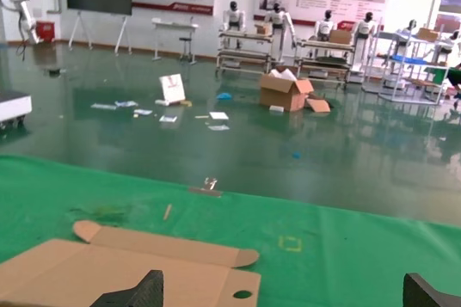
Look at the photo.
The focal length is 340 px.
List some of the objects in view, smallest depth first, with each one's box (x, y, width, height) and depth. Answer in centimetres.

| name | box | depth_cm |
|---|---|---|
| white poster board | [159, 74, 27, 30] | 411.4 |
| flattened cardboard box | [260, 74, 53, 38] | 436.2 |
| metal workbench | [294, 40, 60, 48] | 686.6 |
| white humanoid robot | [223, 1, 23, 49] | 686.9 |
| white humanoid robot | [353, 12, 23, 55] | 690.7 |
| white humanoid robot | [265, 3, 31, 61] | 694.9 |
| white humanoid robot | [309, 9, 28, 48] | 697.1 |
| metal workbench | [216, 31, 57, 44] | 707.9 |
| white desk | [151, 18, 49, 46] | 709.5 |
| red box | [35, 21, 20, 21] | 710.8 |
| black stool | [179, 37, 15, 27] | 732.1 |

